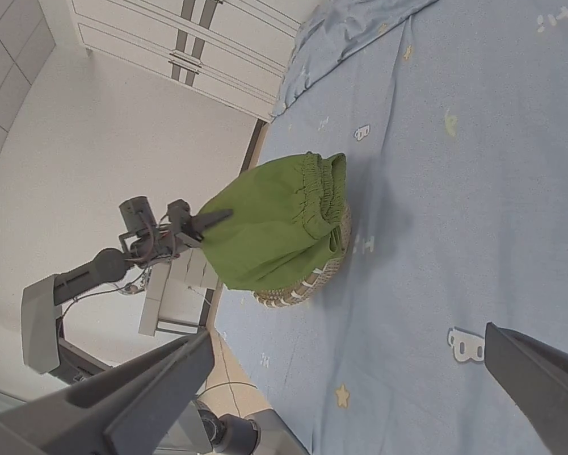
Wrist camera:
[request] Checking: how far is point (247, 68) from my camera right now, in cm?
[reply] 183.5 cm.
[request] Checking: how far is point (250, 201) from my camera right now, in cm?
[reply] 50.3 cm.
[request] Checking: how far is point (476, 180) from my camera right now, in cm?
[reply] 29.8 cm.
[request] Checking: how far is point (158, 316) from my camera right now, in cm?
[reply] 320.3 cm.
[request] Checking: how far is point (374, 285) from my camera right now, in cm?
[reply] 42.2 cm.
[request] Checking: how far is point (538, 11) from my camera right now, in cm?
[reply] 23.0 cm.
